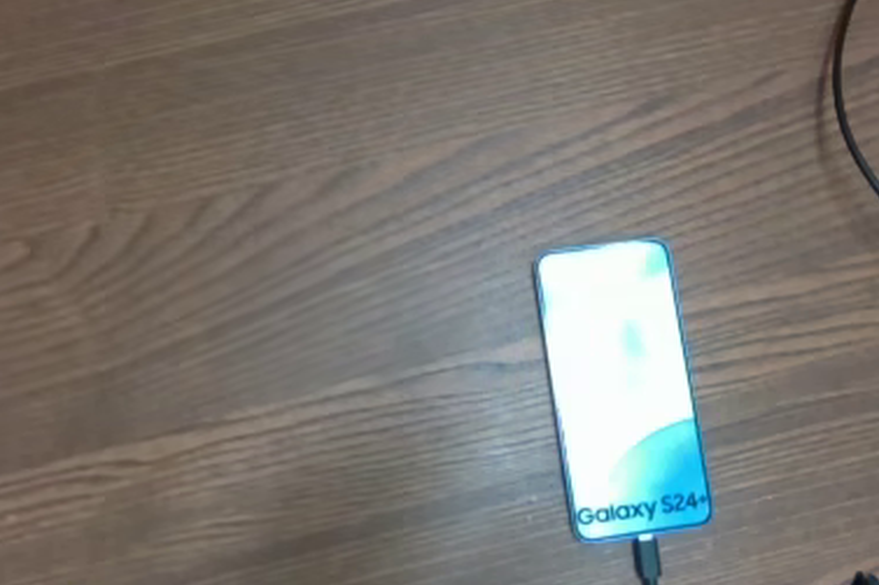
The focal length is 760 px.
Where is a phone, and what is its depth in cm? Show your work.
Location: (609, 299)
Endpoints: (598, 246), (645, 533)
Apparent size = √((645 - 598)² + (533 - 246)²) = 291 px
Actual size ≈ 15.6 cm
Distance from the camera = focal length · actual size / apparent size = 760 · 15.6 / 291 = 40.7 cm
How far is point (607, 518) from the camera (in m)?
0.398
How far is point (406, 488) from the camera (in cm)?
40.2
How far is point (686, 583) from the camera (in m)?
0.404
